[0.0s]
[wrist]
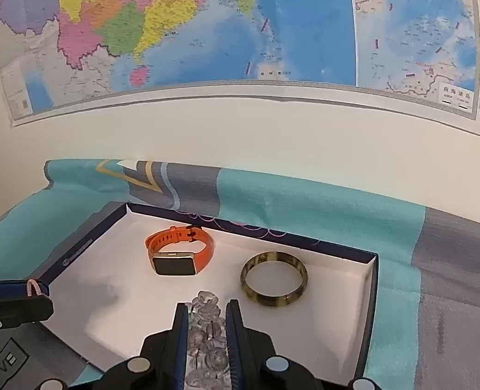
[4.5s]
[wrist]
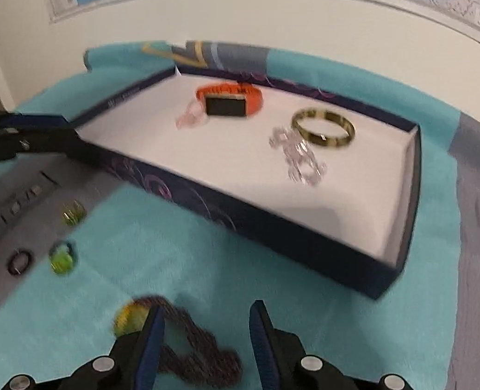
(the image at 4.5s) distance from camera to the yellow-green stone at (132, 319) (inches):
4.6
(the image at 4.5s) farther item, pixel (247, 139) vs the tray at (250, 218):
pixel (247, 139)
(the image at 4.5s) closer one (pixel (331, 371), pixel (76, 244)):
pixel (331, 371)
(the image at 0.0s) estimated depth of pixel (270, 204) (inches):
13.5
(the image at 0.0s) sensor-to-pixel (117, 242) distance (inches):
12.5
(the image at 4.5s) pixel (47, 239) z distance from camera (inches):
6.7
